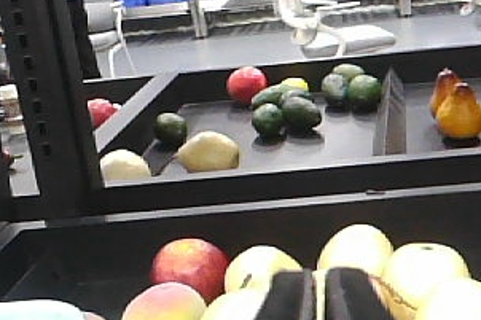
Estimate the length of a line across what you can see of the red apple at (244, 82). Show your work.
Real span ~ 7.7 cm
Edges: (230, 96), (258, 70)
Apparent span = sqrt((258 - 230)**2 + (96 - 70)**2) = 38 px
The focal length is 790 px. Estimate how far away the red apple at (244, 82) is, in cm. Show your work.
Distance = focal length * real span / apparent span = 790 * 7.7 / 38 = 160.1 cm
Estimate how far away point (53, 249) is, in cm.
87.8
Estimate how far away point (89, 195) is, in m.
0.932
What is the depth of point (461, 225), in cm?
85.1
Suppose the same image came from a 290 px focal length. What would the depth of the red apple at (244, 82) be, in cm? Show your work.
Distance = focal length * real span / apparent span = 290 * 7.7 / 38 = 58.8 cm
